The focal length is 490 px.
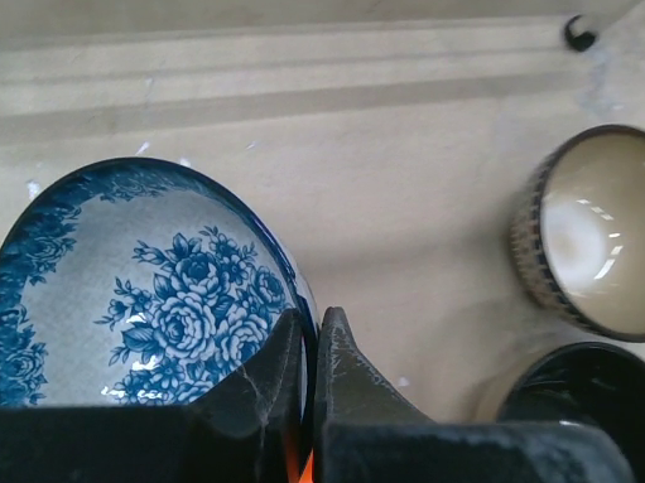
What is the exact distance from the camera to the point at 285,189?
0.879 feet

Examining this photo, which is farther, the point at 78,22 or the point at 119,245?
the point at 78,22

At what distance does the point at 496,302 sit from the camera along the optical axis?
28.5cm

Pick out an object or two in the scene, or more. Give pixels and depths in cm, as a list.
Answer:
- blue-and-white patterned bowl (123, 289): 16.0 cm

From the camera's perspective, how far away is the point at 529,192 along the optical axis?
245 mm

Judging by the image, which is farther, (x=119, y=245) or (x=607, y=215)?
(x=607, y=215)

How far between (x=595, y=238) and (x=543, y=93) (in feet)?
0.328

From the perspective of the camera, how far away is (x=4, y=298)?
161 mm

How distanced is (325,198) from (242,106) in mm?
67

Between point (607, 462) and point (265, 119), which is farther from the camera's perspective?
point (265, 119)

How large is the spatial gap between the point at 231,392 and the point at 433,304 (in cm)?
20.8

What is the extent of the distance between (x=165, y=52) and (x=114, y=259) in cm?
15.2

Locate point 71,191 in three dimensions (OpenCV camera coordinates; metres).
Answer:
(-0.077, -0.016, 0.153)

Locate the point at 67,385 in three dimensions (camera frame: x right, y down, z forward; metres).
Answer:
(-0.082, 0.046, 0.160)

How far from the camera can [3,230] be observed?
0.236m

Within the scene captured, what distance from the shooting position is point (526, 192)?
248 mm

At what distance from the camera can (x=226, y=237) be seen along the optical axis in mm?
150

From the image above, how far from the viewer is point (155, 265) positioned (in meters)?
0.156
